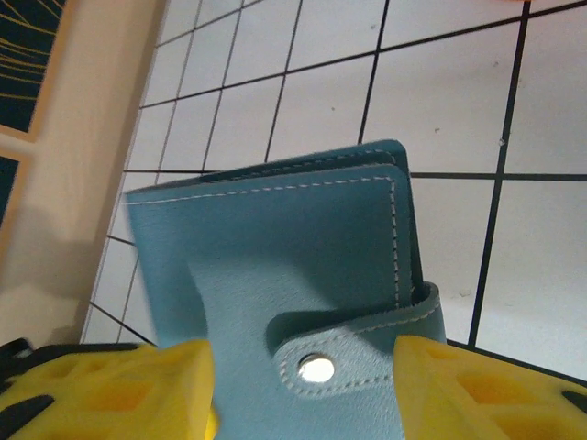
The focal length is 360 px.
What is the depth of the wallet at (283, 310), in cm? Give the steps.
Physical span ≈ 7.5 cm
Endpoints: (158, 338), (423, 280)
Apparent span = √((423 − 158)² + (338 − 280)²) = 271 px
Depth = focal length × physical span ÷ apparent span = 360 × 7.5 ÷ 271 = 10.0 cm
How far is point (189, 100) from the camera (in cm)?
45.7
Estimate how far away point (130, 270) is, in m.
0.467
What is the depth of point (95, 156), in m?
0.586
